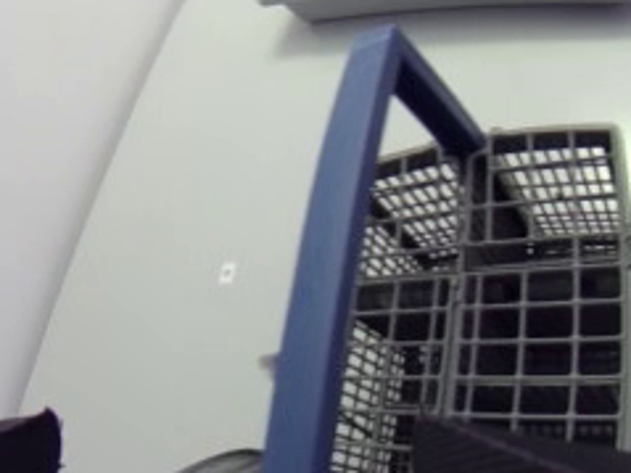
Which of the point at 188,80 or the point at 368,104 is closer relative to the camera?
the point at 368,104

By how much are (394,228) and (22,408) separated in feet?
1.72

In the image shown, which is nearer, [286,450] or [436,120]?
[286,450]

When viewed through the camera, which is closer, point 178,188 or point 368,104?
point 368,104

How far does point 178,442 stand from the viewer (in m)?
0.45

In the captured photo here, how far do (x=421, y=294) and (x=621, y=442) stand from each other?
10.9cm

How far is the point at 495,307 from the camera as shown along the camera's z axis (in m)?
0.23

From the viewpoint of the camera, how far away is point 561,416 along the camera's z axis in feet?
0.66

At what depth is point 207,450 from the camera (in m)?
0.43

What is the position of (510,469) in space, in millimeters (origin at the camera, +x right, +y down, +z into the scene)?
(27, 31, 74)

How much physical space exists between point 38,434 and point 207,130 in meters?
0.55

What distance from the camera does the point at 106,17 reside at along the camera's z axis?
2.368ft

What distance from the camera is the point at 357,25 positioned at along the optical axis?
21.72 inches

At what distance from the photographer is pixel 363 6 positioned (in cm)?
52.9

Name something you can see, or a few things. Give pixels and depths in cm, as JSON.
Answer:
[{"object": "blue handle", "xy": [323, 321], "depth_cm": 15.3}, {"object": "basket", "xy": [508, 321], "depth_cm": 23.2}]

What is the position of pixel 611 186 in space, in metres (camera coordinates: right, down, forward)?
(0.133, -0.024, 0.245)

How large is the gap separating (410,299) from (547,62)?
256 mm

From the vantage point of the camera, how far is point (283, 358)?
0.15m
